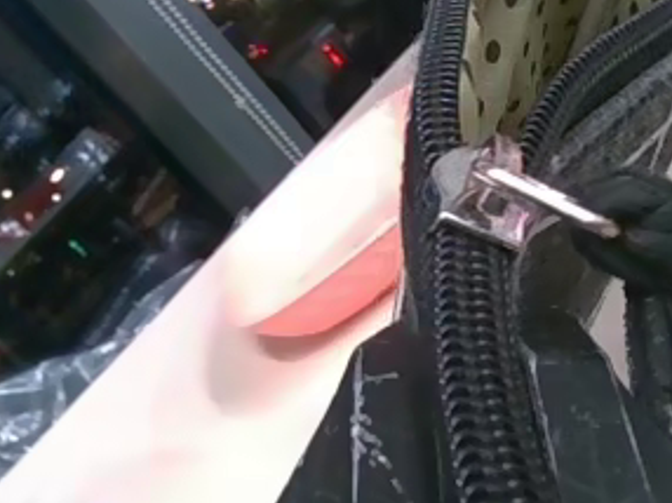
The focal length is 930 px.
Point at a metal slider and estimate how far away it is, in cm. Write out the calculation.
Location: (487, 196)
Opposite edges: (435, 165), (617, 234)
Size in pixels = √((617 - 435)² + (234 - 165)²) = 195 px
Actual size ≈ 1.8 cm
Depth = focal length × actual size / size in pixels = 930 × 1.8 / 195 = 8.6 cm
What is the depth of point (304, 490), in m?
0.07
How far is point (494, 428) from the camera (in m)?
0.07
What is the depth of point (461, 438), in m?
0.07
